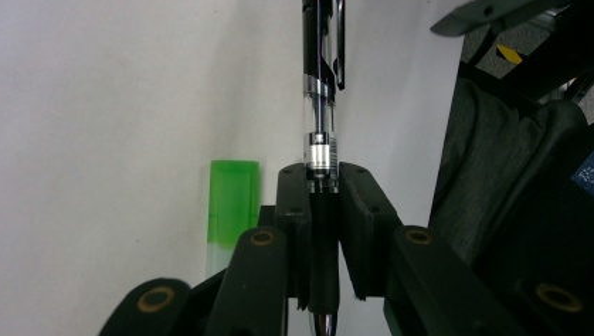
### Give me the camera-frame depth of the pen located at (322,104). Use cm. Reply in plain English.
Along the camera's viewing axis, the pen located at (322,104) is 8.7 cm out.

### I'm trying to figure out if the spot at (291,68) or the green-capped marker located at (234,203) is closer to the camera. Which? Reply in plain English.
The spot at (291,68) and the green-capped marker located at (234,203) differ in depth, and the closer of them is the green-capped marker located at (234,203).

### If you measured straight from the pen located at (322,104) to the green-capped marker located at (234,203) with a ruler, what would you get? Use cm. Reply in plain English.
The direct distance between the pen located at (322,104) and the green-capped marker located at (234,203) works out to 7.5 cm.

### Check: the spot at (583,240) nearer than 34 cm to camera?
Yes.

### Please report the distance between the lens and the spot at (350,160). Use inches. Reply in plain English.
In this image, the depth of the spot at (350,160) is roughly 6.8 in.

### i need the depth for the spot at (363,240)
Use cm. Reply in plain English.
The spot at (363,240) sits 7.4 cm from the camera.

